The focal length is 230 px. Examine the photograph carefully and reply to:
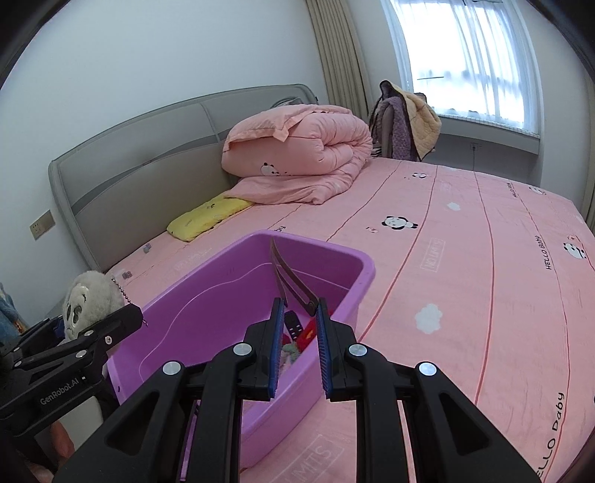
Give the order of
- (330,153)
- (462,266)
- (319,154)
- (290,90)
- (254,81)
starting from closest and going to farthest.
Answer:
(462,266) < (319,154) < (330,153) < (254,81) < (290,90)

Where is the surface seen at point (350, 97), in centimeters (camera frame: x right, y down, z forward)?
(50.8, -155.8, 185.2)

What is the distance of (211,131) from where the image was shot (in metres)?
1.089

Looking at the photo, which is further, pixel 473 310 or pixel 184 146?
pixel 184 146

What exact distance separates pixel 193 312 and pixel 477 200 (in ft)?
3.557

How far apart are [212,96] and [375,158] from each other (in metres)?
1.171

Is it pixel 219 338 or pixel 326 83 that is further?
pixel 326 83

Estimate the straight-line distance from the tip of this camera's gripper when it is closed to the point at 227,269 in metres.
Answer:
0.298

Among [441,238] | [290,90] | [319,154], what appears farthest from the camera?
[290,90]

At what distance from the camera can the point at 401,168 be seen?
3.984 feet

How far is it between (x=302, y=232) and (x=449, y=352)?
0.584 meters

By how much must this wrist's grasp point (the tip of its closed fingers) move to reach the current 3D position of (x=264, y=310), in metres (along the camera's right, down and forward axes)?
(-0.077, 0.086, 0.353)

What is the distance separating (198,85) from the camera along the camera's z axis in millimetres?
1085

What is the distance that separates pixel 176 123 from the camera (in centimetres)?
94.9

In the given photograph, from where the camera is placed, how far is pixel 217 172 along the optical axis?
3.786ft

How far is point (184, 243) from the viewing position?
877mm

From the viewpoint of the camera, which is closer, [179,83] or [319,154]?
[319,154]

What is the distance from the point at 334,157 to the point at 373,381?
1052 millimetres

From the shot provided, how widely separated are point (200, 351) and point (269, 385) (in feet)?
1.239

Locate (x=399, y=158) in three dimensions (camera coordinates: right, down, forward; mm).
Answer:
(713, -679, 1418)

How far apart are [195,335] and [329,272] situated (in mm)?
261

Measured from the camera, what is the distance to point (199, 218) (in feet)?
3.203

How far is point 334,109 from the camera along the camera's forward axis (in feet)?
3.479

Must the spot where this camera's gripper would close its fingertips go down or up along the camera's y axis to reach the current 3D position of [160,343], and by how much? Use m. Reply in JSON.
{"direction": "down", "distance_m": 0.111}

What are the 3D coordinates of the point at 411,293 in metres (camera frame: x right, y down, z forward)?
(0.251, 0.089, 0.463)

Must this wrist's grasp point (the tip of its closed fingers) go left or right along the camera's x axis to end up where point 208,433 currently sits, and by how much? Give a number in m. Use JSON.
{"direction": "left", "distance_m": 0.023}

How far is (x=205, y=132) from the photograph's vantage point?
106.8 centimetres
